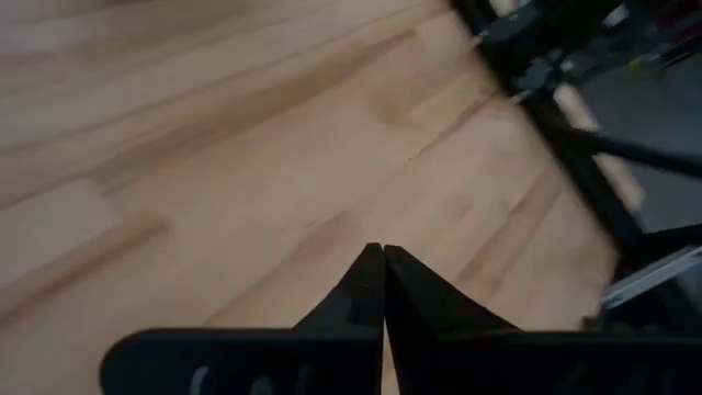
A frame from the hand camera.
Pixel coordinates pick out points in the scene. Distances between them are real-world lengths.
The point at [109, 167] and the point at [477, 75] sit about 0.483 m from each other.
Between the point at [567, 246] and the point at [109, 167], the object deeper in the scene is the point at [567, 246].
The point at [509, 135] lies at roughly 0.523 m from the camera.
